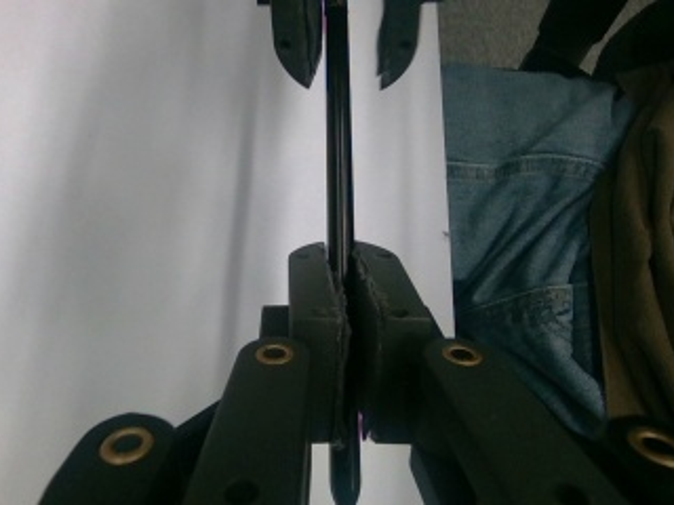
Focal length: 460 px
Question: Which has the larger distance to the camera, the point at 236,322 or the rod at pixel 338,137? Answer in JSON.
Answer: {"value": "point at 236,322"}

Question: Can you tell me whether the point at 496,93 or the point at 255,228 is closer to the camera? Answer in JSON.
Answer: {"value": "point at 255,228"}

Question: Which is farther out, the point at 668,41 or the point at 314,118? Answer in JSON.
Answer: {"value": "point at 668,41"}

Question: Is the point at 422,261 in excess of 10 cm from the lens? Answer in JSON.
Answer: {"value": true}

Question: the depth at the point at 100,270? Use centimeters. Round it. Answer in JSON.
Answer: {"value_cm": 17}

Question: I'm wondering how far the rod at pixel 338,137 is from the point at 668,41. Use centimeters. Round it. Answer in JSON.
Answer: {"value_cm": 37}

